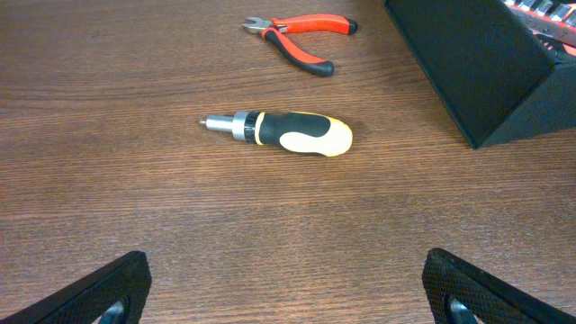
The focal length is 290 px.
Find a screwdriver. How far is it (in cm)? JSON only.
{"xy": [304, 133], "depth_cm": 19.7}
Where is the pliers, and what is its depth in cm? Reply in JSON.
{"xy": [333, 22], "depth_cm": 27.7}
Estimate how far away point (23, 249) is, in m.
0.200
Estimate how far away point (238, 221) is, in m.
0.201
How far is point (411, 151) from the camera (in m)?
0.219
